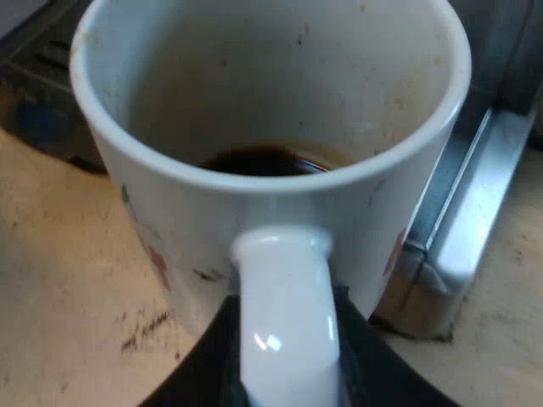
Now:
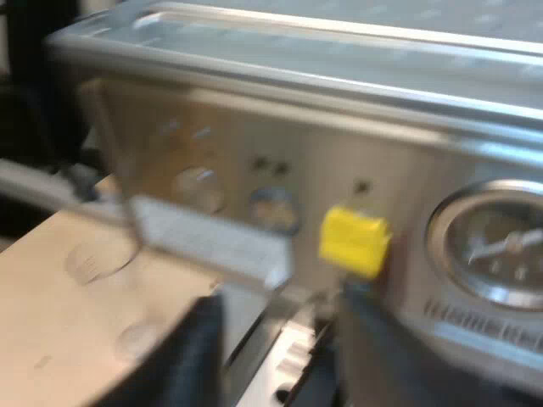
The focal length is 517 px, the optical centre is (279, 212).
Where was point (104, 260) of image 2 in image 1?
out of view
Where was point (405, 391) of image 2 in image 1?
on the gripper
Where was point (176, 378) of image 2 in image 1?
on the gripper
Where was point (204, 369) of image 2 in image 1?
on the gripper
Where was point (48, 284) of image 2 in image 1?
out of view
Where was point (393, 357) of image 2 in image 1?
on the gripper
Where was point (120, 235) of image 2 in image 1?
out of view
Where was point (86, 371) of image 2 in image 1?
out of view
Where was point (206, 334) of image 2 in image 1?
on the gripper
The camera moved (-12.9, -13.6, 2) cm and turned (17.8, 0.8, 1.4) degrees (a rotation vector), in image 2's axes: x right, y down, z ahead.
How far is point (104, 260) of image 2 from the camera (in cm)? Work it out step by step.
In image 1: out of view, so can't triangulate
Depth ~ 57.5 cm
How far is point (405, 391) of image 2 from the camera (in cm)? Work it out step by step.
In image 1: it moves with the camera, so can't triangulate
Depth ~ 9.6 cm
